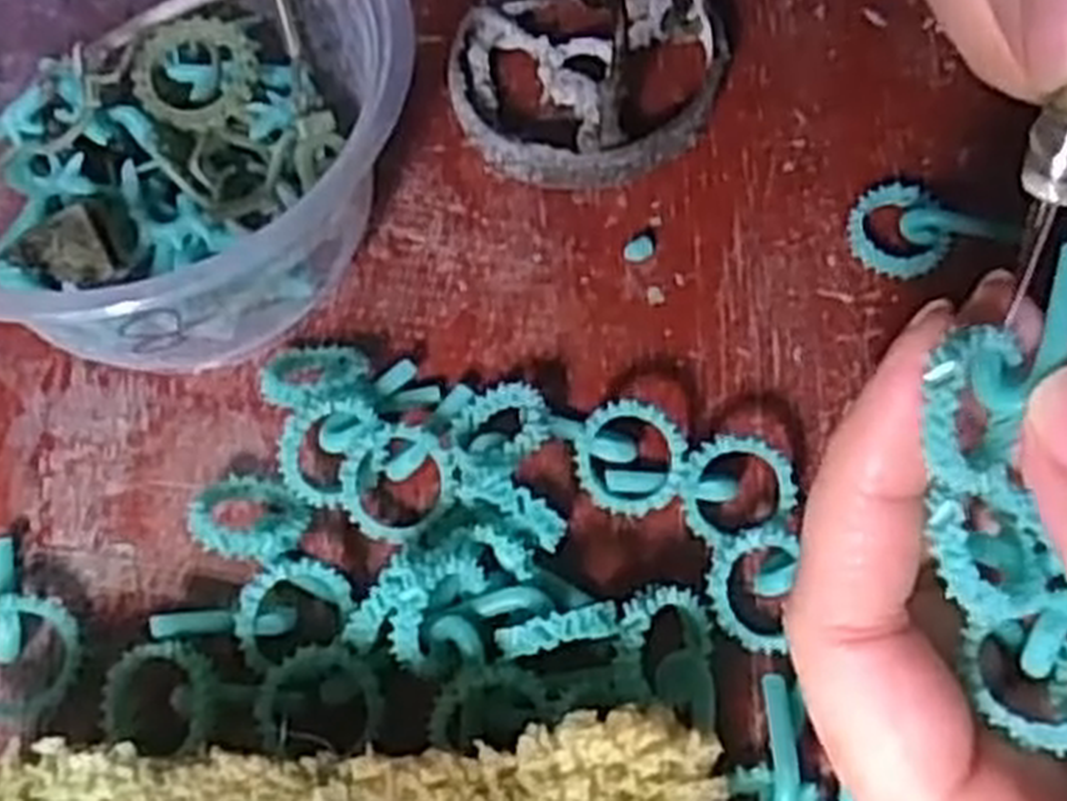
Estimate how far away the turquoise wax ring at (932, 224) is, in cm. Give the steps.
Edge pixels: (876, 183), (1013, 243)
True span ≈ 3.4 cm
Apparent span = √((1013 − 876)² + (243 − 183)²) = 150 px
Focal length ≈ 1220 px
Depth = focal length × true span / apparent span = 1220 × 3.4 / 150 = 27.7 cm
